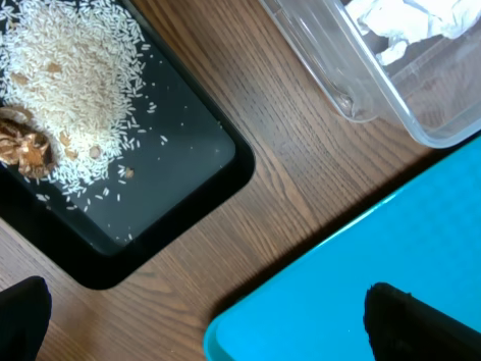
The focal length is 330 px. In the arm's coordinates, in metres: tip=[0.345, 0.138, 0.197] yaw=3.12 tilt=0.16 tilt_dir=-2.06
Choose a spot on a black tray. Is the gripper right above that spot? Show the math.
Black tray: pixel (193, 171)
Where the gripper would land: (192, 145)
Offset right in the image: about 0.001 m
Offset up in the image: about -0.024 m
Image right, in the arm's axes = (cos(yaw), sin(yaw)) = (cos(3.12), sin(3.12)) = (-1.000, 0.022)
Image up, in the arm's axes = (-sin(yaw), cos(yaw)) = (-0.022, -1.000)
Move = offset right * image right + offset up * image up = 0.001 * (-1.000, 0.022) + (-0.024) * (-0.022, -1.000) = (0.000, 0.024) m
Target = tip + move = (0.345, 0.138) + (0.000, 0.024) = (0.345, 0.162) m
Length of the move = sqrt(0.000^2 + 0.024^2) = 0.024 m
Lined up (within 0.02 m)? 0.024 >= 0.02, so no
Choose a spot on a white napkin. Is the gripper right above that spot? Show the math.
White napkin: pixel (406, 17)
Where the gripper would land: (192, 145)
Offset right in the image: about 0.148 m
Offset up in the image: about 0.099 m
Image right, in the arm's axes = (cos(yaw), sin(yaw)) = (cos(3.12), sin(3.12)) = (-1.000, 0.022)
Image up, in the arm's axes = (-sin(yaw), cos(yaw)) = (-0.022, -1.000)
Move = offset right * image right + offset up * image up = 0.148 * (-1.000, 0.022) + 0.099 * (-0.022, -1.000) = (-0.150, -0.096) m
Target = tip + move = (0.345, 0.138) + (-0.150, -0.096) = (0.195, 0.042) m
Length of the move = sqrt((-0.150)^2 + (-0.096)^2) = 0.178 m
Lined up (within 0.02 m)? 0.178 >= 0.02, so no
